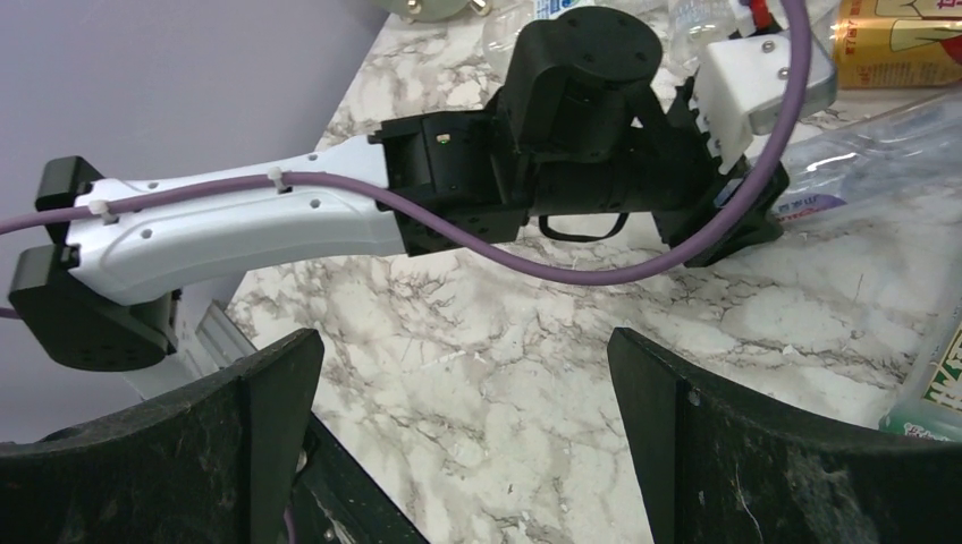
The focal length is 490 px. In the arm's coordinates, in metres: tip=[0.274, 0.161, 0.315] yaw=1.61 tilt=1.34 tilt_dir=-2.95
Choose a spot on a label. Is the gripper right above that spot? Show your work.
Label: pixel (896, 34)
Going straight down, the gripper lands at: (684, 430)
Gap right in the image: about 0.197 m
Gap up in the image: about 0.239 m
Image right, in the arm's axes = (cos(yaw), sin(yaw)) = (cos(1.61), sin(1.61)) = (-0.039, 0.999)
Image up, in the arm's axes = (-sin(yaw), cos(yaw)) = (-0.999, -0.039)
Move = gap right * image right + gap up * image up = 0.197 * (-0.039, 0.999) + 0.239 * (-0.999, -0.039) = (-0.246, 0.187) m
New position = tip + move = (0.274, 0.161) + (-0.246, 0.187) = (0.028, 0.348) m
Distance to move = sqrt((-0.246)^2 + 0.187^2) = 0.309 m
Lined up (within 0.02 m)? 0.309 >= 0.02, so no
